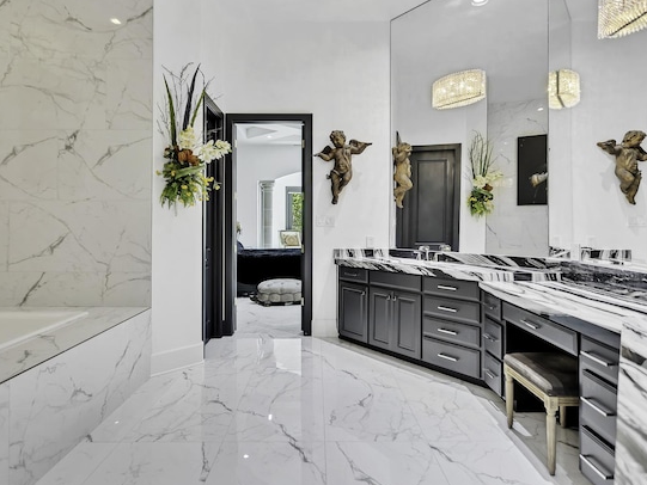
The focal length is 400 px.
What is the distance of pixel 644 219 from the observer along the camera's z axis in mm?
1989

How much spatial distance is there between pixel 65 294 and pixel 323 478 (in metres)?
2.28

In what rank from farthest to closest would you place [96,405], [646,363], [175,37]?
[175,37] > [96,405] > [646,363]

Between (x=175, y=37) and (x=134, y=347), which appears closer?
(x=134, y=347)

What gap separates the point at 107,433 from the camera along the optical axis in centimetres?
216

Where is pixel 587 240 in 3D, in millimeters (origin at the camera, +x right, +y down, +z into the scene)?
(1676, -13, 2567)

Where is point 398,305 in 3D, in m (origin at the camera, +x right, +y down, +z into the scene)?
(0.64, 0.53, 3.41)

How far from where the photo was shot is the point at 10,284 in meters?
2.86

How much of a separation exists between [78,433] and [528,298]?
2.48 meters

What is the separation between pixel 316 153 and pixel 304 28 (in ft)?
4.32

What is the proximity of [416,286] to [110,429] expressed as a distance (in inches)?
91.4

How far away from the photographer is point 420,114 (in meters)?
3.77

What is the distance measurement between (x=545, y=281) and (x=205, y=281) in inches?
109

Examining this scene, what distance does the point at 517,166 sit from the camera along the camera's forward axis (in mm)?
3061

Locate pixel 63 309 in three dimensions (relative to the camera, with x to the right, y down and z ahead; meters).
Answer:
(-1.83, 0.47, 2.76)

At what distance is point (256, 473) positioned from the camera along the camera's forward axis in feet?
5.95

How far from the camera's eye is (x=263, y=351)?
3.65 m

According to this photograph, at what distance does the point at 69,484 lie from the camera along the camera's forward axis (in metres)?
1.72

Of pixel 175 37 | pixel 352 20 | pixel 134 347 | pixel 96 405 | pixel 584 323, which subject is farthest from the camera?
pixel 352 20

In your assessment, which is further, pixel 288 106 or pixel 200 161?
pixel 288 106

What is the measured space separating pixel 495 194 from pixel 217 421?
8.62 feet

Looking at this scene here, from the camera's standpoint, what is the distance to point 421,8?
383cm

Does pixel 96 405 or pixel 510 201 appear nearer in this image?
pixel 96 405
